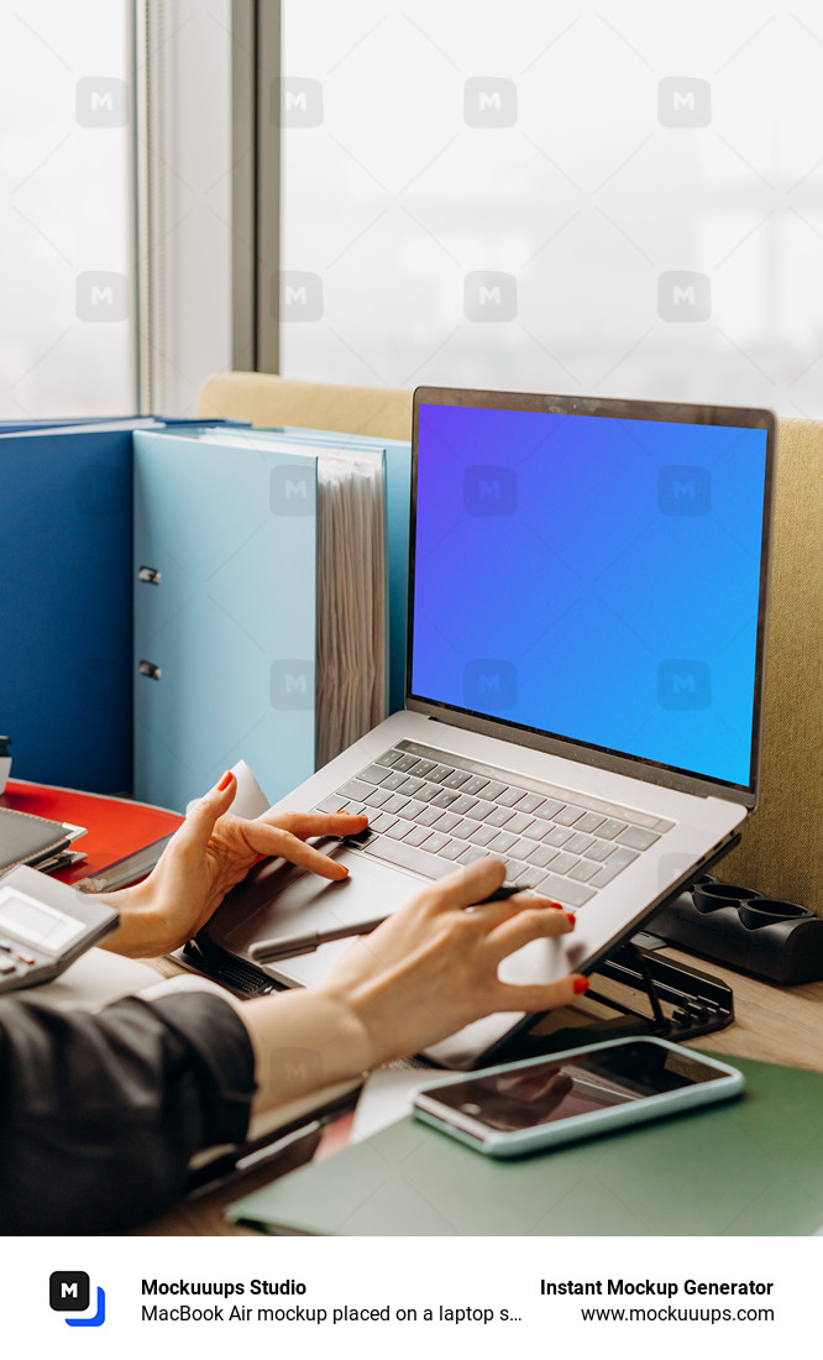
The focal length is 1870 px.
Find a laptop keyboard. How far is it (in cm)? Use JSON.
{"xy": [491, 820], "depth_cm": 109.4}
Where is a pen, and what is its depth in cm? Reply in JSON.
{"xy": [325, 936], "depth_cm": 100.6}
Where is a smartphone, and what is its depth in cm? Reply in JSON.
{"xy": [575, 1096], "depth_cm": 92.9}
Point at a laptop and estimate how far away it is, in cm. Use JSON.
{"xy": [551, 676], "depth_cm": 112.4}
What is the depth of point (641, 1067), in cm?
95.8
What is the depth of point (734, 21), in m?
1.526
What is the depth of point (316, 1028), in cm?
93.1
